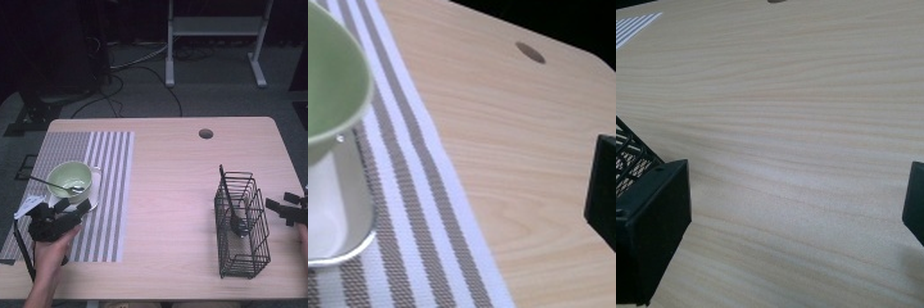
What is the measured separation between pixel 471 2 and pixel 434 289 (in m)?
2.63

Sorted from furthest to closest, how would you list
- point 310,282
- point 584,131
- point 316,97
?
point 584,131 → point 316,97 → point 310,282

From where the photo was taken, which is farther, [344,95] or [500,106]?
[500,106]

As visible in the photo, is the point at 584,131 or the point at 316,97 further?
the point at 584,131

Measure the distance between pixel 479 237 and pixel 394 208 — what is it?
0.182 ft

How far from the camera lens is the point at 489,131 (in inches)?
13.15

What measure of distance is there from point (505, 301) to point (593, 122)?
319 mm

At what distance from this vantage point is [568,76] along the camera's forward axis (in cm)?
56.3

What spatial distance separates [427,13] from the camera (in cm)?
45.6

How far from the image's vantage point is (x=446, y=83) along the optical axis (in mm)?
355

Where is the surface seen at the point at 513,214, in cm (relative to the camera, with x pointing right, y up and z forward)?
(3.4, -4.0, 27.3)

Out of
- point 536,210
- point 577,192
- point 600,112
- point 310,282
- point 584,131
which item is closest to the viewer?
point 310,282

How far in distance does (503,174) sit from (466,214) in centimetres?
6.6

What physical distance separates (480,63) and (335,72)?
10.51 inches

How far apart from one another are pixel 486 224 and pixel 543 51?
40.6cm

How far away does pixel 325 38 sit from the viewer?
185 millimetres

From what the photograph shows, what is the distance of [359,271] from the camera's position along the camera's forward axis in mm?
178

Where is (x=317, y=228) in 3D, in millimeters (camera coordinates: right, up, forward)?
(-67, -35, 177)

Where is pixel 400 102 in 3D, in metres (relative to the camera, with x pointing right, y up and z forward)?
(-0.047, 0.039, 0.290)

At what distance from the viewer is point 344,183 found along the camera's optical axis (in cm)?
19.9

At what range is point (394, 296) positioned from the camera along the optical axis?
180 millimetres

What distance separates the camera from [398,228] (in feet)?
0.68
